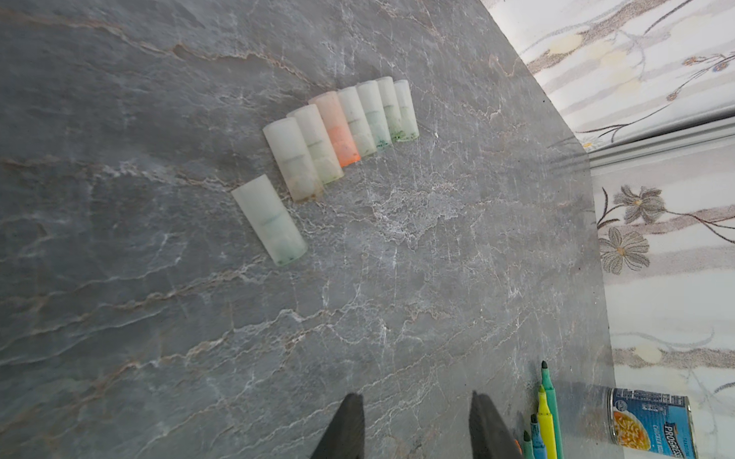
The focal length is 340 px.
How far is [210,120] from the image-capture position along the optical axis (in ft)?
0.49

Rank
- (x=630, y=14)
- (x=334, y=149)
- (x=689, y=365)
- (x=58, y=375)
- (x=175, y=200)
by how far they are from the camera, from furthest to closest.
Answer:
1. (x=689, y=365)
2. (x=630, y=14)
3. (x=334, y=149)
4. (x=175, y=200)
5. (x=58, y=375)

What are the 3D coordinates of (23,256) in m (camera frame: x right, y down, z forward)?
(-0.095, 0.007, 0.112)

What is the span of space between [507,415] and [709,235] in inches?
25.28

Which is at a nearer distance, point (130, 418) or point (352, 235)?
point (130, 418)

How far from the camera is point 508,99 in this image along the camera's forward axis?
38.7 cm

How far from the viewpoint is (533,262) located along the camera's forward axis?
376mm

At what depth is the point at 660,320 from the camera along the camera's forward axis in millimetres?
620

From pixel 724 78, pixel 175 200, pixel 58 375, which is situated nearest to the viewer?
pixel 58 375

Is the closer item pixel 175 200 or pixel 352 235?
pixel 175 200

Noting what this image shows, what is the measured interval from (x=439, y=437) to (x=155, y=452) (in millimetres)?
163

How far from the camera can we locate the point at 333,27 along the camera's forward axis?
0.663ft

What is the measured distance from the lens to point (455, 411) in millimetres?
239

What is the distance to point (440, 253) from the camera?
250mm

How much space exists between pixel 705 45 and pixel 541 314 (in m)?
0.48

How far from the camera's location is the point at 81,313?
118mm

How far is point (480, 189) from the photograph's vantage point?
12.11 inches

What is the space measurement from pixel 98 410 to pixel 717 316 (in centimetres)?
87.1

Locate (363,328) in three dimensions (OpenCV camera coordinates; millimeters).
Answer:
(0, 51, 192)

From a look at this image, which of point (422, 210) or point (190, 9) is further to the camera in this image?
point (422, 210)

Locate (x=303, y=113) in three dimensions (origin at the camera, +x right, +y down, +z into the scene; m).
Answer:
(-0.029, -0.052, 0.165)

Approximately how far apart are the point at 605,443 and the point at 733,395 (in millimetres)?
291

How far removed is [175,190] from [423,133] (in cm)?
17.1
